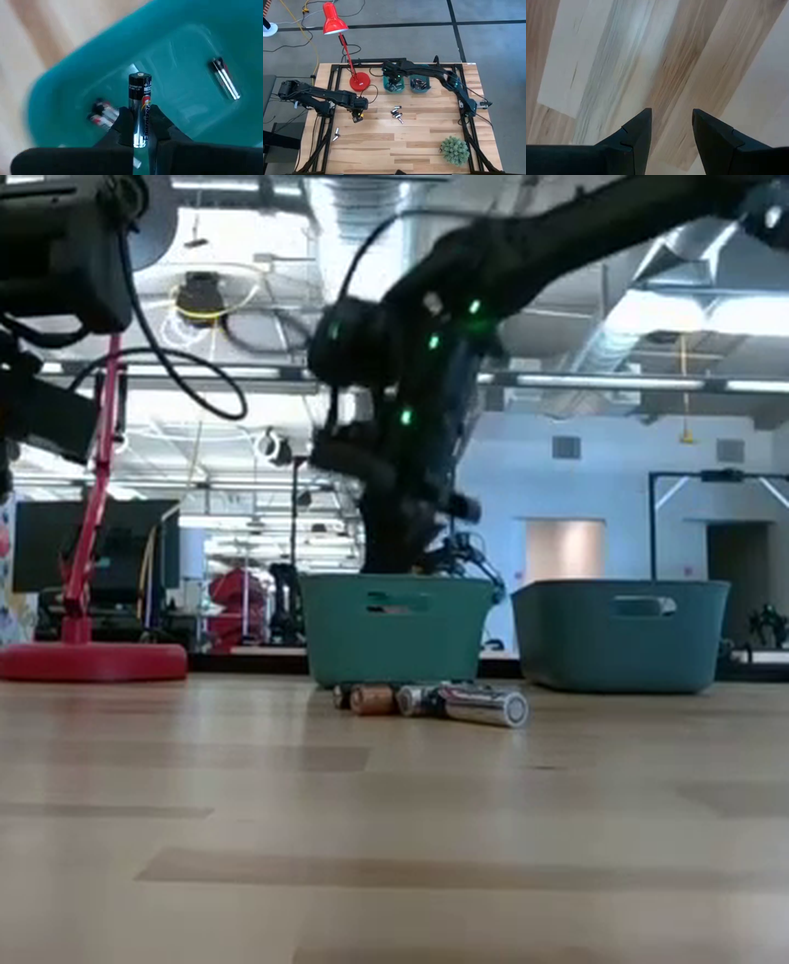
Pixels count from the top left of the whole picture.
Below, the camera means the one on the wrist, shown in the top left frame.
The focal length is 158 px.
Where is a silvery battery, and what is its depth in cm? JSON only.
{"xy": [224, 79], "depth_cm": 17.7}
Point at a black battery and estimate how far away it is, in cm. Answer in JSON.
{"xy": [139, 90], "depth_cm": 9.0}
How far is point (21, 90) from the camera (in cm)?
18.6
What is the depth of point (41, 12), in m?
0.187
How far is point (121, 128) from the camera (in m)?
0.074
